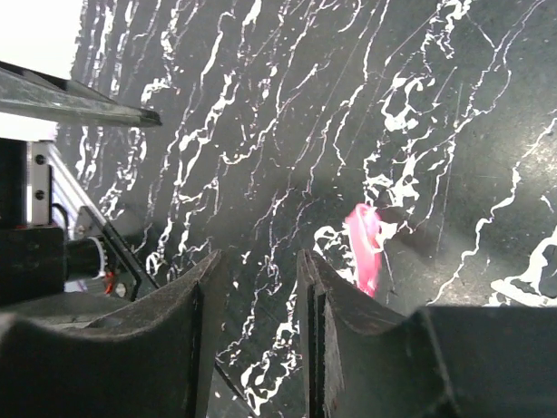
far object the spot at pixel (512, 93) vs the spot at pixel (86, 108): the spot at pixel (512, 93)
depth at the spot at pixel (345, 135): 29.6 centimetres
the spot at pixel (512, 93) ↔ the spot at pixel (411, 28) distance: 8.6 centimetres
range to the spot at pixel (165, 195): 45.4 centimetres
